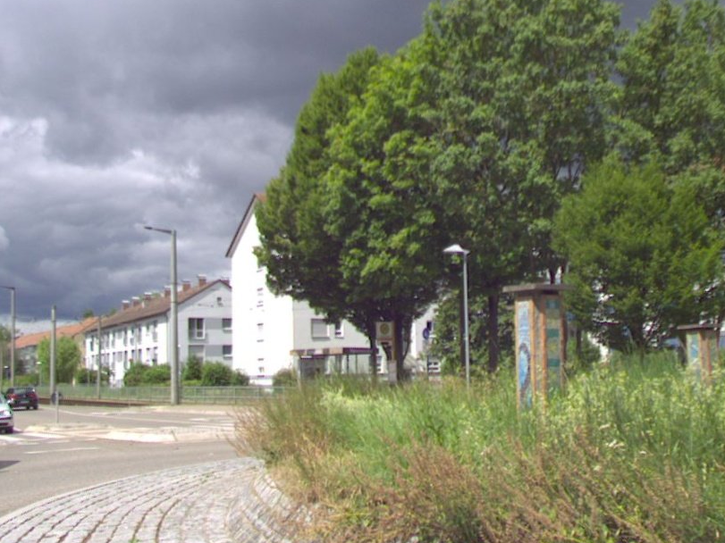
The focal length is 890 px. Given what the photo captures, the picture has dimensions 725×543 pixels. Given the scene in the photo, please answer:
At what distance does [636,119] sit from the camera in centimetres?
3137

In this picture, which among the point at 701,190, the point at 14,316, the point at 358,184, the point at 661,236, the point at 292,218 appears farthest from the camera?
the point at 14,316

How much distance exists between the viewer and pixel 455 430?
650cm

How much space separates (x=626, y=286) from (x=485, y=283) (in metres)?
11.0

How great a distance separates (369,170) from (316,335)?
119 feet

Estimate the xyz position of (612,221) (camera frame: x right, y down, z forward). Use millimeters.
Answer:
(6349, -1236, 22686)

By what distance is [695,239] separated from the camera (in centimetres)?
2397

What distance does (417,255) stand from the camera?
30704 mm

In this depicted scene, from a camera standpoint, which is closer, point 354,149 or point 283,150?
point 354,149

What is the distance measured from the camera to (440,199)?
3091cm

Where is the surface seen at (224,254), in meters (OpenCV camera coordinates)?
(-11.77, -1.31, 76.58)

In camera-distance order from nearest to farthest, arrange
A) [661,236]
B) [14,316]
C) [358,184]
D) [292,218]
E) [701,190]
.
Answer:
[661,236]
[701,190]
[358,184]
[292,218]
[14,316]

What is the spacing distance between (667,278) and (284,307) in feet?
149

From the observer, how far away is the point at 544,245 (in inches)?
1194

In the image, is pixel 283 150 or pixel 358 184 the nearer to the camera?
pixel 358 184

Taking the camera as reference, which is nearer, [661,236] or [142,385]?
[661,236]

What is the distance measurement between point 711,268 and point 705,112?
691cm

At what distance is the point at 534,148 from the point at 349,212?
299 inches

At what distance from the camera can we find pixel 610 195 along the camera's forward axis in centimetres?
2347

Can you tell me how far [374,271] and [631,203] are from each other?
9.98m

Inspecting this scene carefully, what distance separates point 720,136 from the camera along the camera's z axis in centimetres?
2842

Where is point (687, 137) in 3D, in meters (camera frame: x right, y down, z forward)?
(9.79, -3.90, 27.11)

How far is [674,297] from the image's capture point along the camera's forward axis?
22.3 m
